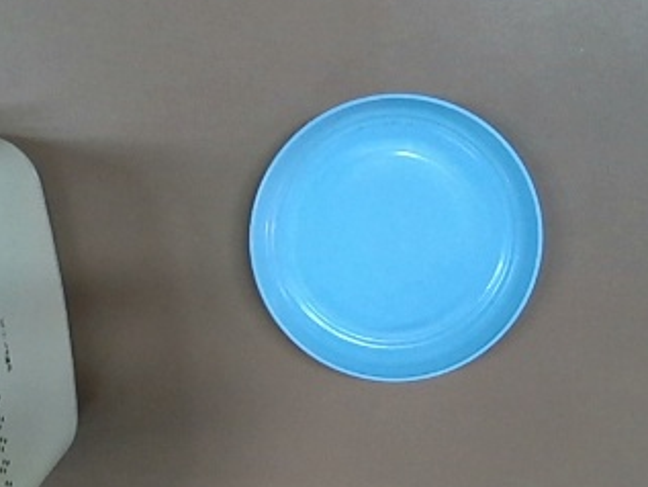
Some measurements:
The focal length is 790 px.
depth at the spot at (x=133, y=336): 0.58 m
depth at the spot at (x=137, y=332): 0.58 m
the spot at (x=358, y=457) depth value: 0.60 m
